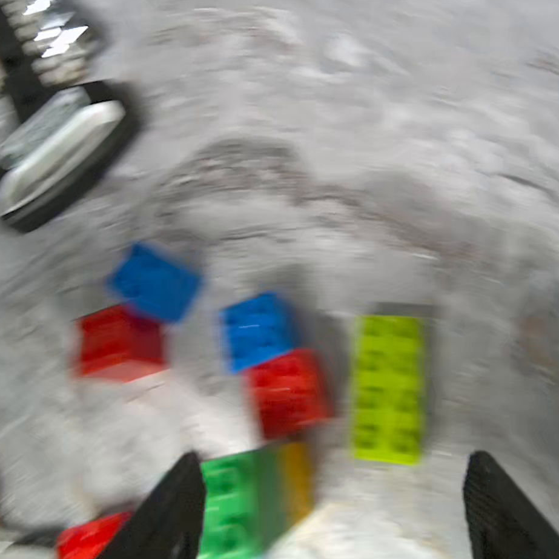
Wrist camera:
Tell me the width of the green brick seen at column 388, row 357 in the real world. Roughly is fine. Tell me briefly.
=> About 0.03 m.
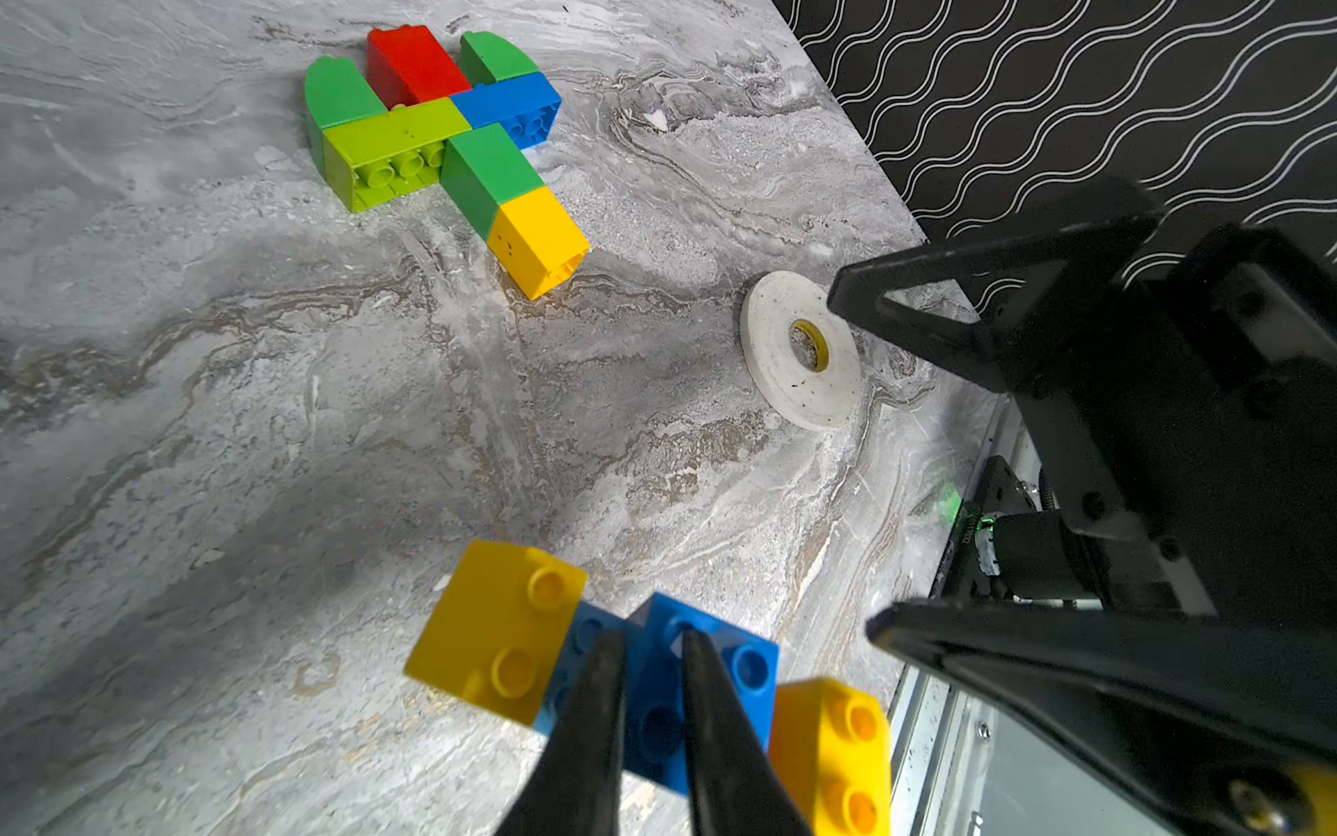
Tell me the width of the yellow lego brick seen at column 485, row 654 in the real world. Roughly is fine. Tell me briefly.
=> About 0.03 m.
